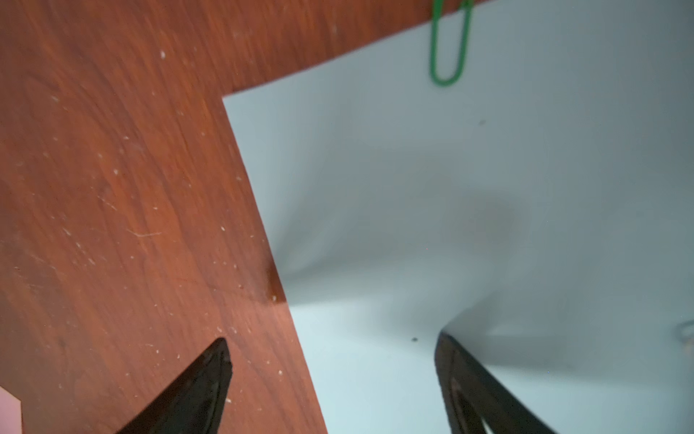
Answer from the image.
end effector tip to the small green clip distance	9.6 cm
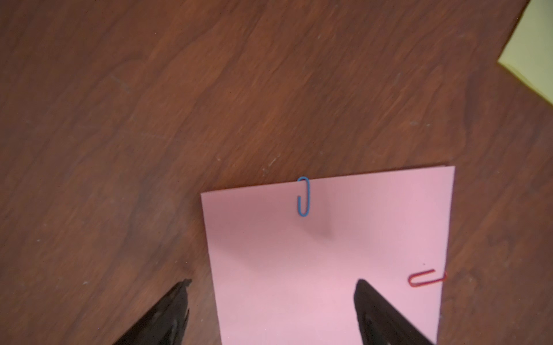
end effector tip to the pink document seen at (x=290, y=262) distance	2.4 cm
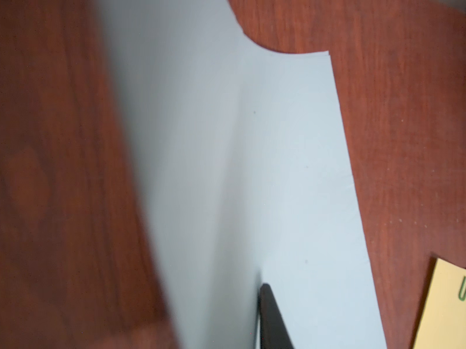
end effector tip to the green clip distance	21.6 cm
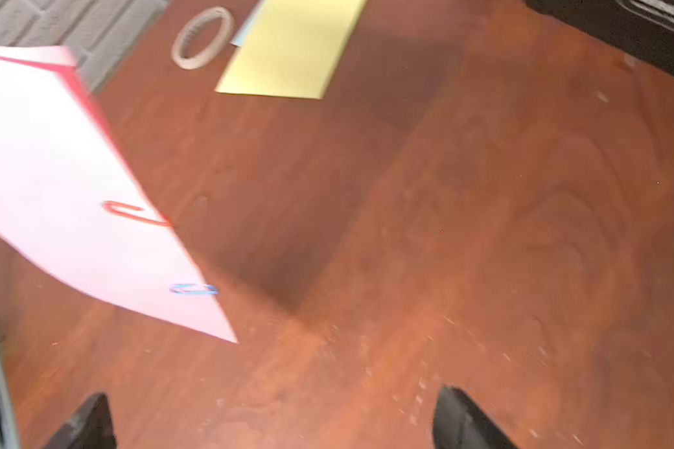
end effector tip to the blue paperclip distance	14.2 cm
